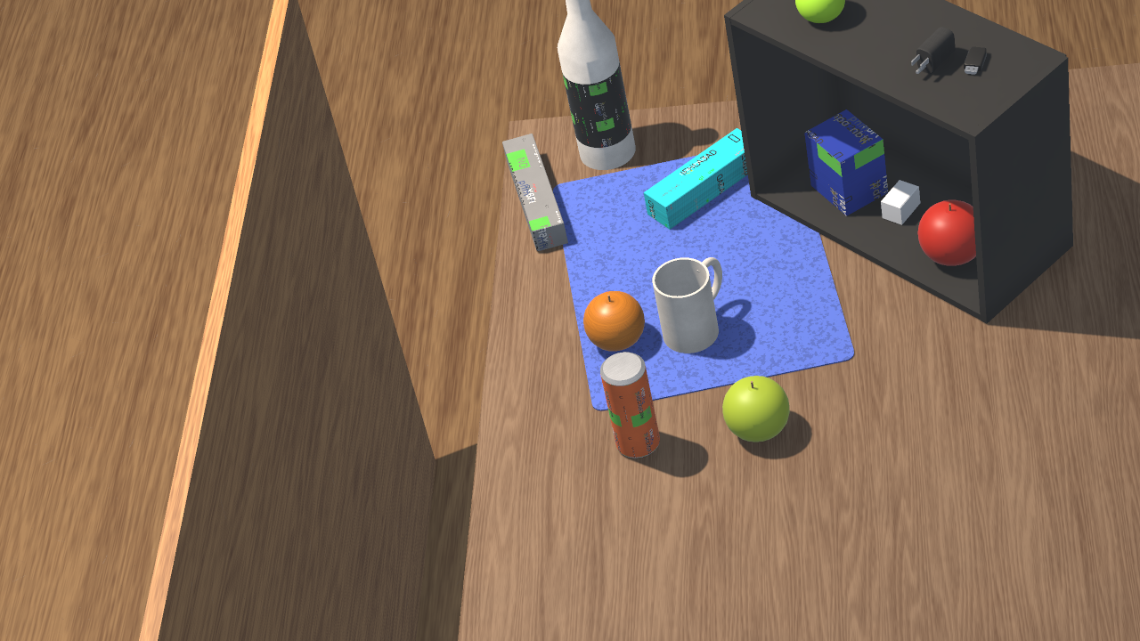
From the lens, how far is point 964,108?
9.354ft

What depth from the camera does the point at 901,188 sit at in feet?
10.358

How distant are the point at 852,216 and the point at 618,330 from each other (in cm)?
36.0

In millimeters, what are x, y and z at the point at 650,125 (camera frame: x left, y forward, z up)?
(-109, 3387, 264)

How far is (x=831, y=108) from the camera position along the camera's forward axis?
327.5cm

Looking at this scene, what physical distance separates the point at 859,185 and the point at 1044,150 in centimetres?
29.5

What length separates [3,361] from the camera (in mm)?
4306

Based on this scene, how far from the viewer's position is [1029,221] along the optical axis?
2987 millimetres

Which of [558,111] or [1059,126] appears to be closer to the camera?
[1059,126]

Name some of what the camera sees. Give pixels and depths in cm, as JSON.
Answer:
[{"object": "can", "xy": [630, 404], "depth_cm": 289.4}, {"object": "mug", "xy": [688, 303], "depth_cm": 300.9}]

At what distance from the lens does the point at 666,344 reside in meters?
3.084

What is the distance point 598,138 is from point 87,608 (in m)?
1.191

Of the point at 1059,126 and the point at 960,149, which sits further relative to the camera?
the point at 960,149

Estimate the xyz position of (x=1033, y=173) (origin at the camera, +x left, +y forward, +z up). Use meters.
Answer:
(-0.546, 2.944, 0.174)

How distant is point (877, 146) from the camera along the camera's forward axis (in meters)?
3.138

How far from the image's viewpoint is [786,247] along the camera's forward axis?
317.3 cm

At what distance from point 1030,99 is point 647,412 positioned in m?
0.569

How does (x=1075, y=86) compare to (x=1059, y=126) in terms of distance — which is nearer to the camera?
(x=1059, y=126)
